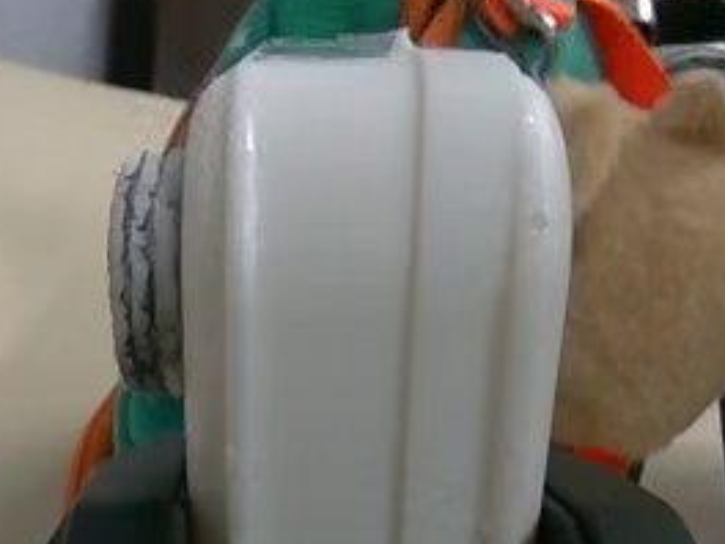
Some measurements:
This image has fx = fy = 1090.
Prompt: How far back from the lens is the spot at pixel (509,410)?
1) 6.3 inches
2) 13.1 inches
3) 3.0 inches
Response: 3

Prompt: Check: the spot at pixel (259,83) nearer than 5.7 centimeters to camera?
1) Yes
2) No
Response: 2

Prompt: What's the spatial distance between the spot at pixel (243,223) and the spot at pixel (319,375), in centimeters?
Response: 1.2 centimeters

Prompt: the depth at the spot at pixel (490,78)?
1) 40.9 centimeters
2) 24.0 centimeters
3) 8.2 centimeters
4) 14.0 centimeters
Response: 3

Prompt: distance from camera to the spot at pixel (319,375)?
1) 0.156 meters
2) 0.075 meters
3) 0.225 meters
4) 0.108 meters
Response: 2

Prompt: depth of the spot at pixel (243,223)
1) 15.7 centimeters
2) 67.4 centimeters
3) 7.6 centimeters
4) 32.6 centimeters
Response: 3

